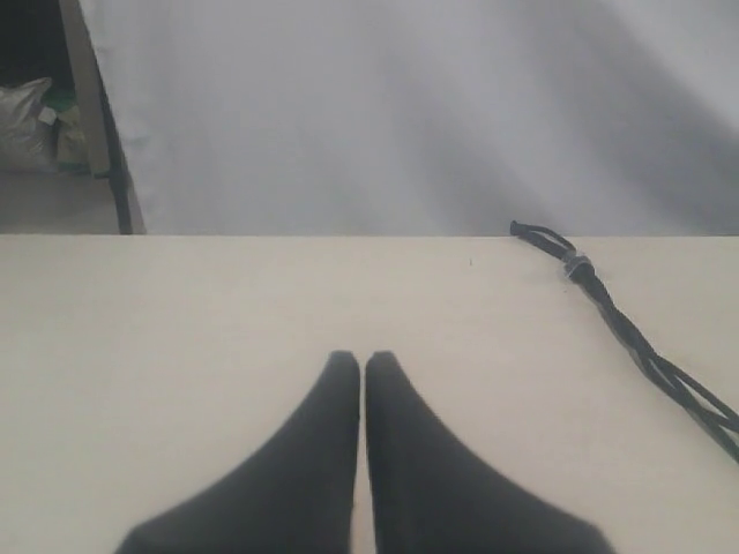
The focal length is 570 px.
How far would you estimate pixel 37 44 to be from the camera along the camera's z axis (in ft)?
5.703

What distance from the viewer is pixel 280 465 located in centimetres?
7.3

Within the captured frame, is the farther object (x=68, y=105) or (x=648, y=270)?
(x=68, y=105)

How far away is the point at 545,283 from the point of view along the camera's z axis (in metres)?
0.602

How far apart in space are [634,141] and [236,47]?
54.1cm

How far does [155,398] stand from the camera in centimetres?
41.6

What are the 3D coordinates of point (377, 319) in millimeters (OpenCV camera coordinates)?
(9, 62, 520)

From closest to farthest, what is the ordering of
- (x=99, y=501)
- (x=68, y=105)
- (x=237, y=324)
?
(x=99, y=501)
(x=237, y=324)
(x=68, y=105)

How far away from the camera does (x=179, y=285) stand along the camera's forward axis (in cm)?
57.0

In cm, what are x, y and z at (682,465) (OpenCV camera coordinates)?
(20.7, 14.1, 37.6)

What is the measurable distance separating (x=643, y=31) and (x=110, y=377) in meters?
0.730

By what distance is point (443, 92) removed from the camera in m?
0.744

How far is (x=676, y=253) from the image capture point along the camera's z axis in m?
0.689

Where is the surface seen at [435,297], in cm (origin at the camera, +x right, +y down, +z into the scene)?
(6.8, 4.6, 56.2)

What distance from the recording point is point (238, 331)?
494mm

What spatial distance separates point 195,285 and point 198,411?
0.631 ft

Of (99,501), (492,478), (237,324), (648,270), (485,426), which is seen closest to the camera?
(492,478)

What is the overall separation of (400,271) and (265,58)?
0.325m

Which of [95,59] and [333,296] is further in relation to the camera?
[95,59]

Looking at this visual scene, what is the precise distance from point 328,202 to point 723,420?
52.0 cm

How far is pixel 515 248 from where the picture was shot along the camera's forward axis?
0.677 m

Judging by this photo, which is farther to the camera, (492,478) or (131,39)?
(131,39)

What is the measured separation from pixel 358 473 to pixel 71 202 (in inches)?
62.59
